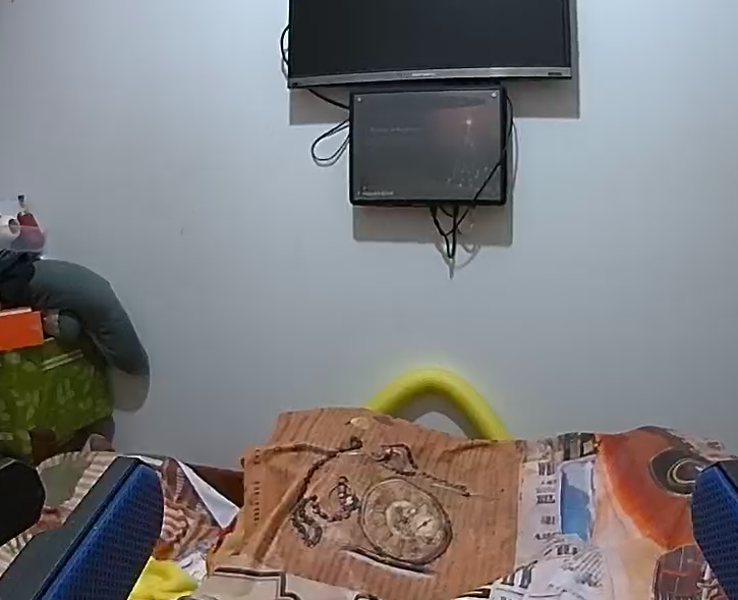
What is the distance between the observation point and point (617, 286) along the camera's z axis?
1488 mm

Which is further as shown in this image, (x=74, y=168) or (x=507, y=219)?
(x=74, y=168)

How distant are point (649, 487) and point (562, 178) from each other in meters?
0.888

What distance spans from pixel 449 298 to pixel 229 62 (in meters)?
0.904

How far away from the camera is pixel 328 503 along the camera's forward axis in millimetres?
790

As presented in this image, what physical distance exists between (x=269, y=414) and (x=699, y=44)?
1.554 meters

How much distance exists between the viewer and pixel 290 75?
5.117 feet

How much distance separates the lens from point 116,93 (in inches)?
70.13

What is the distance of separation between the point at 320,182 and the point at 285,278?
0.278 meters

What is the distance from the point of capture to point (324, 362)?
1729mm

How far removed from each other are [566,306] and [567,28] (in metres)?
0.694

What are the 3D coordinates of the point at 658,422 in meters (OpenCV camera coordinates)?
(0.756, 0.326, 1.512)

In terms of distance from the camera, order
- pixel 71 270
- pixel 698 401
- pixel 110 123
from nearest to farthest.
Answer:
pixel 698 401 → pixel 71 270 → pixel 110 123

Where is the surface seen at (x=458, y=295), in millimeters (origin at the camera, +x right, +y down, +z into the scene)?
(229, -10, 1603)

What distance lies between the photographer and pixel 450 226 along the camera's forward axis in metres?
1.580

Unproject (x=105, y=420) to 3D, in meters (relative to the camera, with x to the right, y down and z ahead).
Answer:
(-0.873, 0.394, 1.921)

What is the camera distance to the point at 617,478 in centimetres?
85.9

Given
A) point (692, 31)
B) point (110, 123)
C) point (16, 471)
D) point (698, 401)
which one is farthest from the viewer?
point (110, 123)

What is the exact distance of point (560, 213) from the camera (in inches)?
58.97

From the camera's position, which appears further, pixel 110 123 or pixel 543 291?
pixel 110 123

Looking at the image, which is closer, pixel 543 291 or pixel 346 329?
pixel 543 291

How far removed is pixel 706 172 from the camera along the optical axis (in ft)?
4.528

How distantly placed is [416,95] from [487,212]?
341 mm
